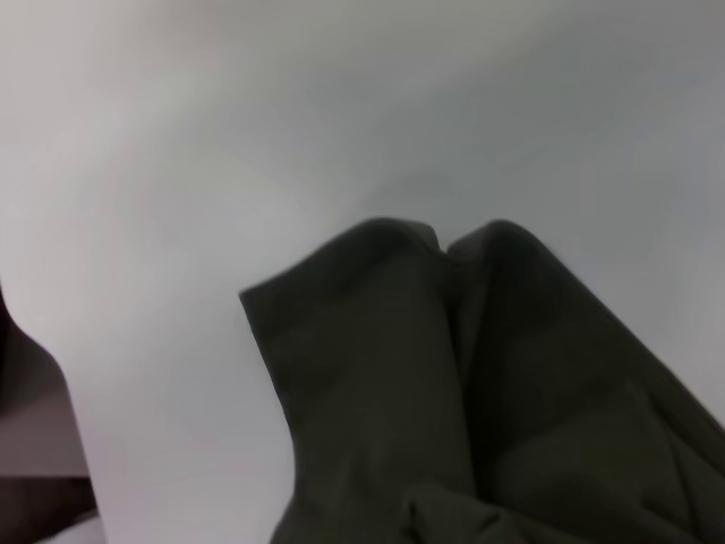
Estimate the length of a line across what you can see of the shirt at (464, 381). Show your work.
Actual span ≈ 17.4 cm
Endpoints: (272, 381), (679, 381)
Apparent span = 679 - 272 = 407 px
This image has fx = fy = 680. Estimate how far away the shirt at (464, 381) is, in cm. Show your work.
Distance = focal length · actual span / apparent span = 680 · 17.4 / 407 = 29.1 cm
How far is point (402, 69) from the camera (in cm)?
35.8
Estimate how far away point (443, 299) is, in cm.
30.6
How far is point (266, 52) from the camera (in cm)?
38.9
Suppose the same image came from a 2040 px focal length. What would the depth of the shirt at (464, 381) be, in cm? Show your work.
Distance = focal length · actual span / apparent span = 2040 · 17.4 / 407 = 87.2 cm
